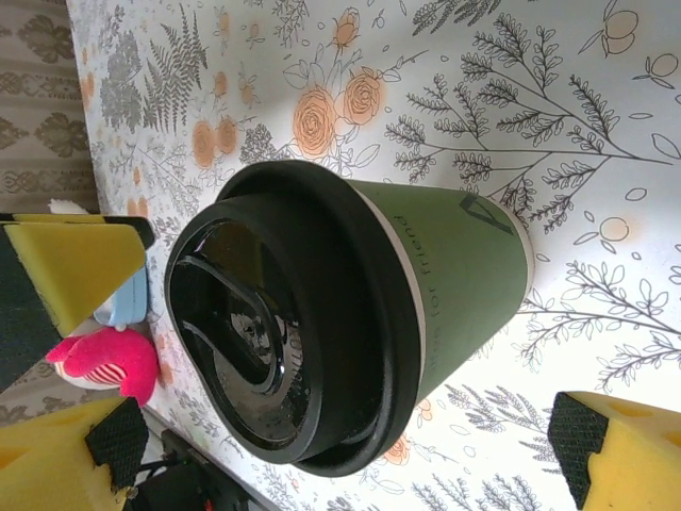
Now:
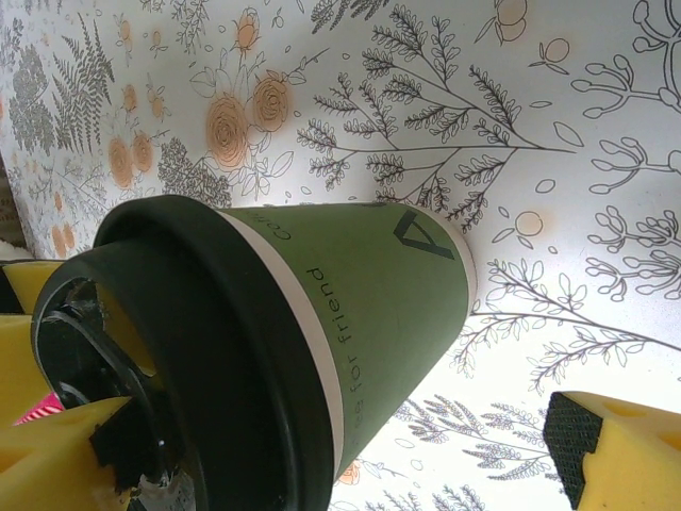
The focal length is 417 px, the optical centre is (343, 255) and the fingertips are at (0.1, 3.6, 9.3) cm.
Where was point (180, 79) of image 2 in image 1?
[273, 70]
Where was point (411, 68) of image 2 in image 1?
[509, 74]
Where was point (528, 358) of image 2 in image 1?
[598, 358]
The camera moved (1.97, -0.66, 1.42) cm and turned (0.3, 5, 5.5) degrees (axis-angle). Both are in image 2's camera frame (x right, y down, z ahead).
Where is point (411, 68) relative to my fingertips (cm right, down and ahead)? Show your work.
Match in image 1: (509, 74)
Lens distortion: small
Without the rotation = (509, 74) rotated by (-0.3, -5, -5.5) degrees = (451, 69)
Shift in x = 451 - 411 = 40 px
Pixels from centre = 451 - 343 = 108 px
Depth = (focal length × move right - pixels from centre × move ahead) / shift = (417 × 1.97 - 108 × 1.42) / 40 = (821.49 - 153.36) / 40 = 668.13 / 40 = 16.7 cm
Right of the camera = (x - centre x) × depth / focal length = (411 - 343) × 16.7 / 417 = 2.7 cm
Down from the camera = (y - centre y) × depth / focal length = (68 - 255) × 16.7 / 417 = -7.5 cm
From the fingertips = (right, down, depth) - fingertips = (2.7, -7.5, 16.7) - (0.1, 3.6, 9.3) = (2.6, -11.1, 7.4) cm
Between the fingers? no
